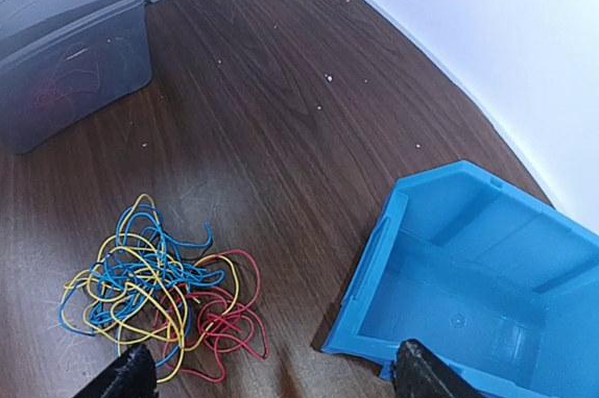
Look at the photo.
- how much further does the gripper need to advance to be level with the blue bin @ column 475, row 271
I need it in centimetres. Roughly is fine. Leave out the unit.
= 18
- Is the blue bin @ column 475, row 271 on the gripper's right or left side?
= right
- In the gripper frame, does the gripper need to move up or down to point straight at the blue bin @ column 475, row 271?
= down
